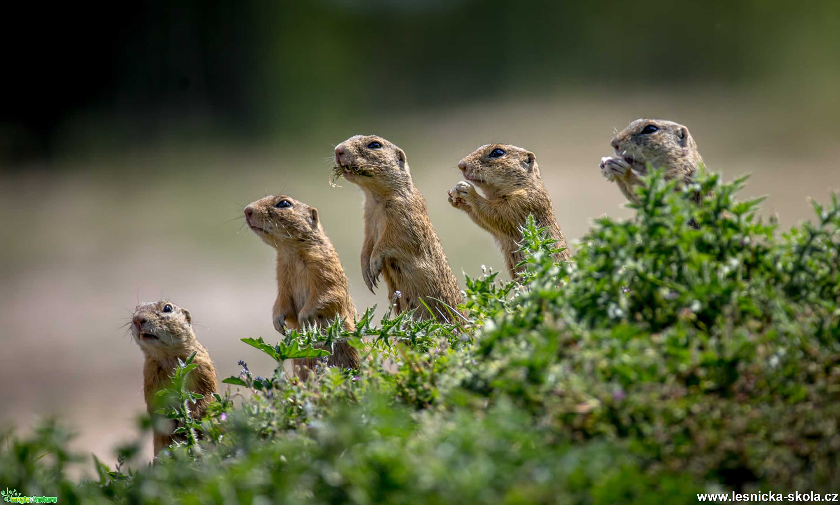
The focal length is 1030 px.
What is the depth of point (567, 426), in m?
0.416
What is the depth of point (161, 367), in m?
0.732
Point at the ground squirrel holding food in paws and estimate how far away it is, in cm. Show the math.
Pixel: (507, 198)
Endpoints: (474, 150), (555, 259)
Size in the image = √((555 - 474)² + (259 - 150)²) = 136 px
True size ≈ 10.2 cm
Distance from the camera = focal length · true size / size in the image = 1030 · 10.2 / 136 = 77.2 cm
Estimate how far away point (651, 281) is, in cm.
44.2
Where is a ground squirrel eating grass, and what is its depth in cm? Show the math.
Pixel: (397, 229)
Endpoints: (357, 135), (439, 319)
Size in the image = √((439 - 357)² + (319 - 135)²) = 201 px
True size ≈ 14.7 cm
Distance from the camera = focal length · true size / size in the image = 1030 · 14.7 / 201 = 75.3 cm
